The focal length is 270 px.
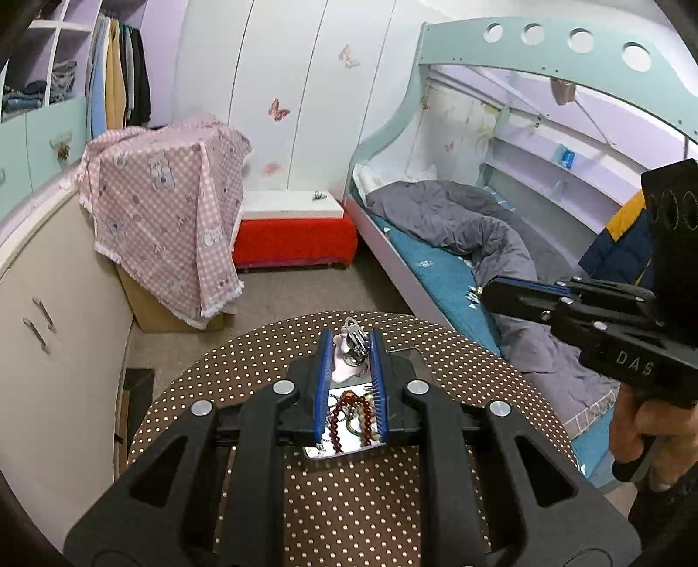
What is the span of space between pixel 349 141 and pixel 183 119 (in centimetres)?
99.5

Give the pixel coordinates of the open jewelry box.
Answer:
(345,449)

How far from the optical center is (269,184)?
4.992 ft

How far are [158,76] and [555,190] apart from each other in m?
2.369

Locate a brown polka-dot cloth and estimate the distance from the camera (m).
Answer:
(262,362), 0.300 m

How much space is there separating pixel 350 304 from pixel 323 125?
1038 millimetres

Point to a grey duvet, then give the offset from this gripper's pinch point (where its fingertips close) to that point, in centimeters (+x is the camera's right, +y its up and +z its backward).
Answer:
[471,227], offset (54.9, 22.6, -99.2)

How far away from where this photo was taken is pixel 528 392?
319 mm

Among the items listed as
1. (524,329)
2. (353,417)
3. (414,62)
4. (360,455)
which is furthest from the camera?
(414,62)

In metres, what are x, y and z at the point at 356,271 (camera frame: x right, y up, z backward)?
(0.040, -0.010, -1.695)

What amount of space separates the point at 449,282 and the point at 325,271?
809 mm

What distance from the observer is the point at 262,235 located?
1329 mm

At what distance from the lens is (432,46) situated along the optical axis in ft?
3.641

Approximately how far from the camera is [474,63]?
34.85 inches

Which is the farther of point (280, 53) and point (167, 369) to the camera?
point (280, 53)

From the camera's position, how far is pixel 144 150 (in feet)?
1.923

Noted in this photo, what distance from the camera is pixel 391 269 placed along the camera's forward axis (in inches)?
49.02

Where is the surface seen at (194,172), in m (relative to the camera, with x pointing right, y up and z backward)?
(-0.476, 0.299, -0.687)

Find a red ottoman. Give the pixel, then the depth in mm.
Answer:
[292, 238], 1405 mm

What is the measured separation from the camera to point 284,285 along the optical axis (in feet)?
4.787

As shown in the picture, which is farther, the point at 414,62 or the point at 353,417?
the point at 414,62
